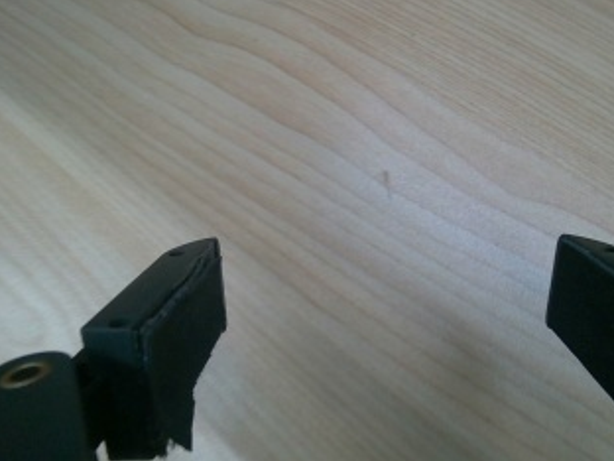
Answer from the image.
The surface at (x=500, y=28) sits 16 cm from the camera.
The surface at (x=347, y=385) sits 12 cm from the camera.
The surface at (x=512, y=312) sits 12 cm from the camera.
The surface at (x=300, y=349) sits 12 cm from the camera.
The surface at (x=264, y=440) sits 12 cm from the camera.
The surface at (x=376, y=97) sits 15 cm from the camera.
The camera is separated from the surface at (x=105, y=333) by 6 cm.
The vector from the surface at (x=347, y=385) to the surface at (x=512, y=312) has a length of 5 cm.
